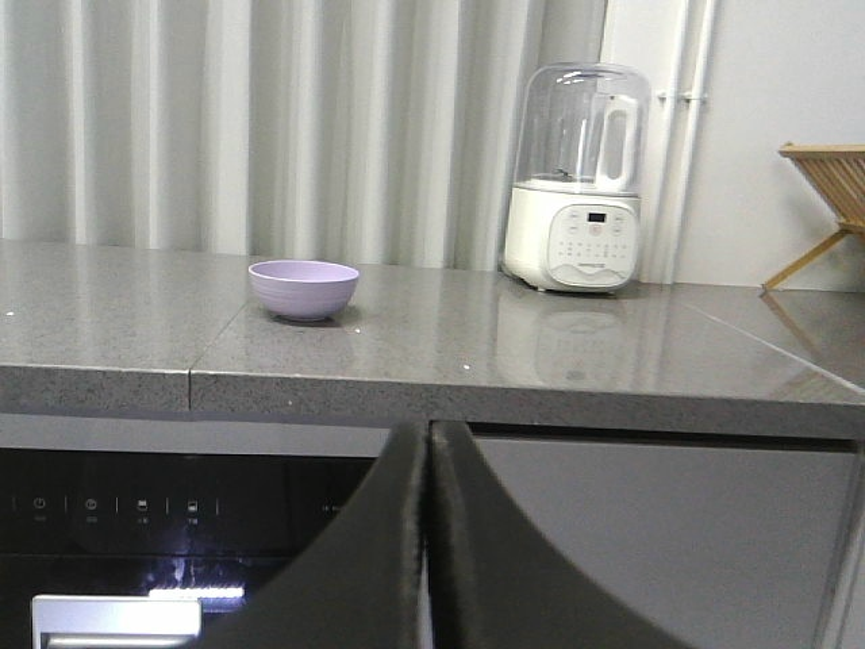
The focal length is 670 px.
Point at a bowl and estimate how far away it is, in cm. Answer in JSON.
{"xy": [295, 290], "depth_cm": 76.9}
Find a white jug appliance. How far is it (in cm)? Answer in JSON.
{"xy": [572, 239], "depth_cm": 105.9}
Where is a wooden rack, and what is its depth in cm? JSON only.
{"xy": [833, 169], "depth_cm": 114.8}
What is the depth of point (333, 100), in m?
1.215
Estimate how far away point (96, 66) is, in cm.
116.1
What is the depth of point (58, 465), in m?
0.641
